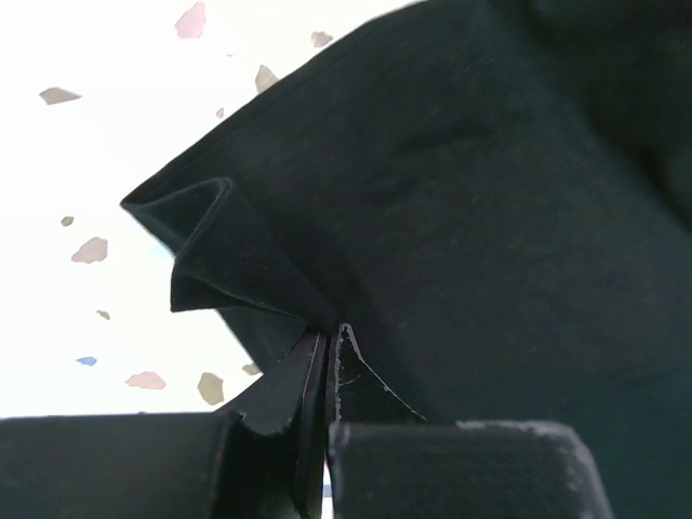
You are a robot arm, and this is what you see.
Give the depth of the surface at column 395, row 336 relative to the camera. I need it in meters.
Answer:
roughly 0.237 meters
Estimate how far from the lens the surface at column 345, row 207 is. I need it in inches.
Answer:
roughly 8.5 inches
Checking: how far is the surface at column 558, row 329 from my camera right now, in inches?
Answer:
roughly 9.9 inches
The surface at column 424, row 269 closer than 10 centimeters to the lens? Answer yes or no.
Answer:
no
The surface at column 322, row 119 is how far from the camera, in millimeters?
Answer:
roughly 206 millimeters
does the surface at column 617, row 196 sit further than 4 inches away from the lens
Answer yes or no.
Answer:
yes
